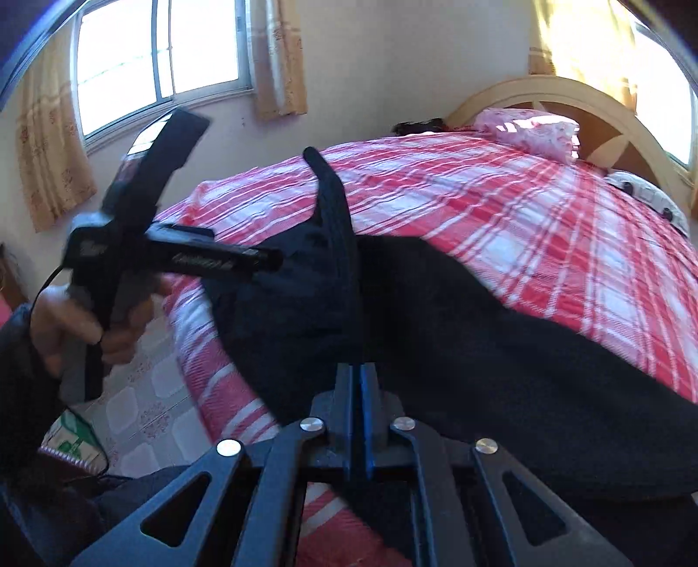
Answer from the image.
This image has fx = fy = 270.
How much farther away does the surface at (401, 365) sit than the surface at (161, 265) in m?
0.050 m
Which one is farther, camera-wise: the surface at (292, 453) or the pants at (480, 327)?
The pants at (480, 327)
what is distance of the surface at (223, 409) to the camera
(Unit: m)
0.164 m
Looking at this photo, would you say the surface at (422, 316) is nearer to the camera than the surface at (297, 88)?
Yep
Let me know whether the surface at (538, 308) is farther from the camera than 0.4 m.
Nope
